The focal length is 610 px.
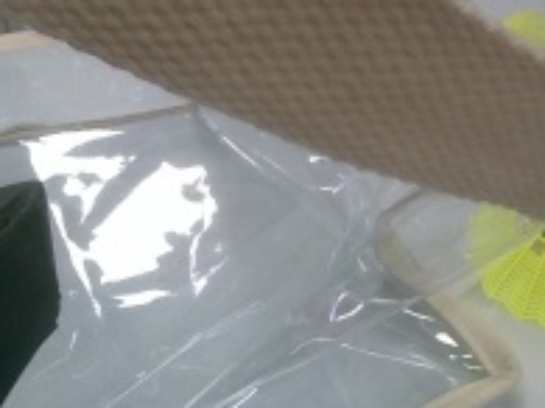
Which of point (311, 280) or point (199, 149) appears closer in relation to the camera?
point (311, 280)

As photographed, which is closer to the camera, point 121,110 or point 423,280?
point 423,280

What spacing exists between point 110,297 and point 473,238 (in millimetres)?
149

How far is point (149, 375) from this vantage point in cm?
18.8

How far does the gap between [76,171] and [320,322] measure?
141mm

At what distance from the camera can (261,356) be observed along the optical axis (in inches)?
7.70

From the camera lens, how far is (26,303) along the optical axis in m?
0.079

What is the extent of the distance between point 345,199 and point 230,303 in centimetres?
8.7

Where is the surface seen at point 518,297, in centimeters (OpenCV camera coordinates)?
(9.2, 3.5, 22.6)

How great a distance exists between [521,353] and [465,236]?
0.064 metres

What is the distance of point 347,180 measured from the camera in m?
0.293

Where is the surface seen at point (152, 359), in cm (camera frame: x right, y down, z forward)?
(-3.8, 4.8, 19.5)

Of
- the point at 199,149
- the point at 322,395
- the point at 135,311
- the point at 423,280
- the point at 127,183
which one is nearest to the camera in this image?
the point at 322,395

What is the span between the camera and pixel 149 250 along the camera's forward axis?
0.239 m

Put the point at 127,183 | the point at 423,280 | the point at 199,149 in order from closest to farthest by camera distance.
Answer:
the point at 423,280 → the point at 127,183 → the point at 199,149

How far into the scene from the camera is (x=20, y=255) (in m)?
0.078

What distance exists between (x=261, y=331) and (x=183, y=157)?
12.1cm

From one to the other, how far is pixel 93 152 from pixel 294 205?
103mm

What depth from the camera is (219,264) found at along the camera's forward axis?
235 millimetres

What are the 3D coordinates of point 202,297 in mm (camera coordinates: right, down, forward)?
(-25, 33, 220)

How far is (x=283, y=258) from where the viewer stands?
23.9 centimetres

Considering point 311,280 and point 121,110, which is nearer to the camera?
point 311,280

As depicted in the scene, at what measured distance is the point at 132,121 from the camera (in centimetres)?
32.4
